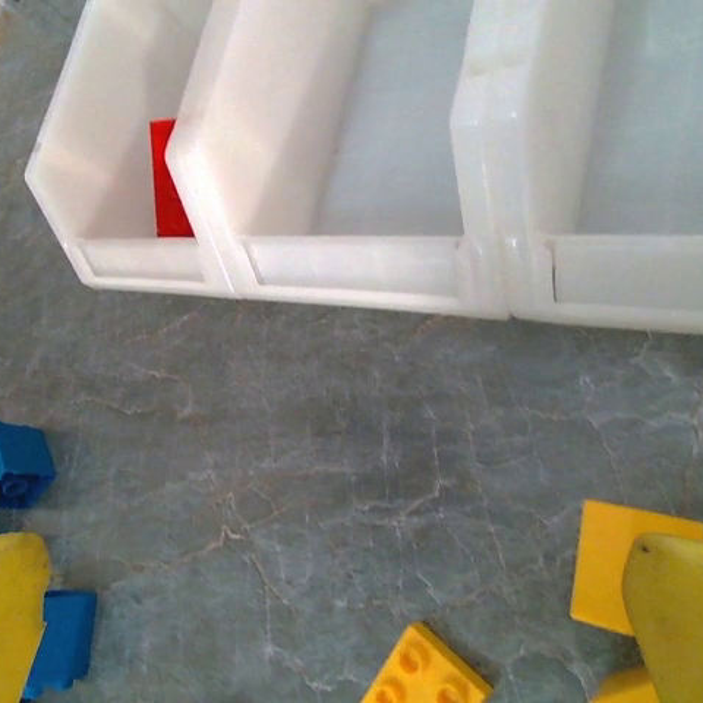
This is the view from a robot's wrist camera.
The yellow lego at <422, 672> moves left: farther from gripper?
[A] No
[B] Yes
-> [A]
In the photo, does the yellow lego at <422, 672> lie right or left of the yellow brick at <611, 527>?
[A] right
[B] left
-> [B]
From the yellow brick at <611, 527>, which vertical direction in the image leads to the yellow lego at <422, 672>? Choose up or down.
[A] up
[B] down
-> [B]
